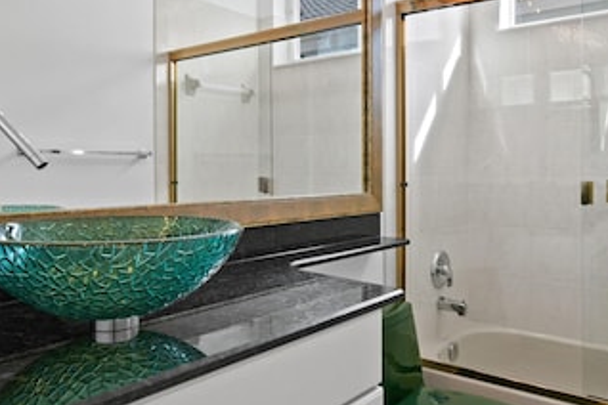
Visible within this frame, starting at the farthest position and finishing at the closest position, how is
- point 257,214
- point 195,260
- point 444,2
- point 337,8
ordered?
point 444,2 > point 337,8 > point 257,214 > point 195,260

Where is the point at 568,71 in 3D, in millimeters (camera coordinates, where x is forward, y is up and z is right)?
(2202, 517, 1043)

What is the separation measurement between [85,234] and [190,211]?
0.29 meters

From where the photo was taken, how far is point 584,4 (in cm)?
208

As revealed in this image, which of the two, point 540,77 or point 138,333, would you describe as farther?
point 540,77

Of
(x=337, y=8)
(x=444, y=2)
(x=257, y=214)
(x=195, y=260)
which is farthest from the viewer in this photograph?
(x=444, y=2)

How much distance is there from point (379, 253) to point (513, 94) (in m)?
0.92

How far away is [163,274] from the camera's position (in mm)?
833

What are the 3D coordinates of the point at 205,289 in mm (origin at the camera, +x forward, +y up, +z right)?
(1226, -176, -201)

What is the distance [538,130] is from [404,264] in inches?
30.3

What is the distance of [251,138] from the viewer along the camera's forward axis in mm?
1540

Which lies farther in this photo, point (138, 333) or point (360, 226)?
point (360, 226)

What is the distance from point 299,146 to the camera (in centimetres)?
171

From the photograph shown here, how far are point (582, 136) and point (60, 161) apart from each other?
1.88 metres

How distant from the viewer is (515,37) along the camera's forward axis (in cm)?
231

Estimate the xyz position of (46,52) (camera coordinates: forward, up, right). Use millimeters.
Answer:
(1098, 285, -482)

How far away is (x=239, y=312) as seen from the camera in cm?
108

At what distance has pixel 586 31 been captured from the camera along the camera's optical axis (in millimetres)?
2129

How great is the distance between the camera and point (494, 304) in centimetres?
245

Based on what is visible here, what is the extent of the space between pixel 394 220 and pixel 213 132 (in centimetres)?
99

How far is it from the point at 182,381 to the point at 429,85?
1841 millimetres

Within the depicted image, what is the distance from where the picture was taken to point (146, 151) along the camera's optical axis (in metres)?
1.27

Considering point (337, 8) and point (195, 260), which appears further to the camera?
point (337, 8)
